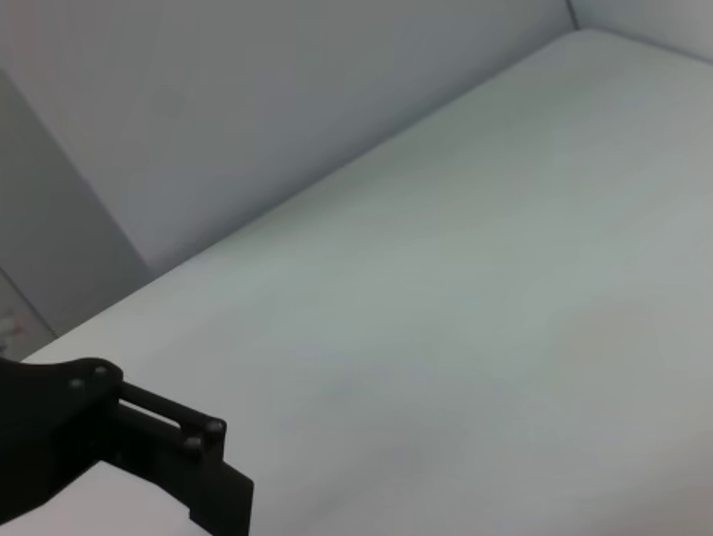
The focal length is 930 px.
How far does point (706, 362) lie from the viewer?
0.458 metres

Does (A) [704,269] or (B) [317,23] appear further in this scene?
(B) [317,23]

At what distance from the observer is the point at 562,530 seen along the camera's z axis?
412 mm

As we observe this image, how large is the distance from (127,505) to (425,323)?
0.207 metres

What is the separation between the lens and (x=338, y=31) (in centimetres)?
74.0

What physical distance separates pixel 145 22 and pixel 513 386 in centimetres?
37.9

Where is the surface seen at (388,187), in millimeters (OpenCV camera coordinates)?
(25, -63, 729)

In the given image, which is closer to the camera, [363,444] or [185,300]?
[363,444]

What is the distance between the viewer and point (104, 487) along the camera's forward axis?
1.943 feet

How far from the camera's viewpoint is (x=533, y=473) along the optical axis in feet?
1.475

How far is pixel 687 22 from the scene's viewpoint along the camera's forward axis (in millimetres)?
662

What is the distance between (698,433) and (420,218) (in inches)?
11.45

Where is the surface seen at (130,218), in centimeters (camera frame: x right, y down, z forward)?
(-17.5, -3.9, 73.5)

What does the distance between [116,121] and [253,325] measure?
0.189 meters

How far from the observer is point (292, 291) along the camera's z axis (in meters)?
0.667

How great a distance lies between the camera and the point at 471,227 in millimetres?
636

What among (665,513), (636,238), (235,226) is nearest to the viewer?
(665,513)

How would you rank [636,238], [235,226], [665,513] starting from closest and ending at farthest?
[665,513] < [636,238] < [235,226]

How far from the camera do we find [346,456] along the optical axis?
51.7 centimetres

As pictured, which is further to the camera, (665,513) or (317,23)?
(317,23)

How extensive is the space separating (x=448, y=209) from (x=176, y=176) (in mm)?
219

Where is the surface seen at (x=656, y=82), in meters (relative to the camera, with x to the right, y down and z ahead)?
(0.221, -0.137, 0.679)

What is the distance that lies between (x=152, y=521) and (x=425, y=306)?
0.204 meters
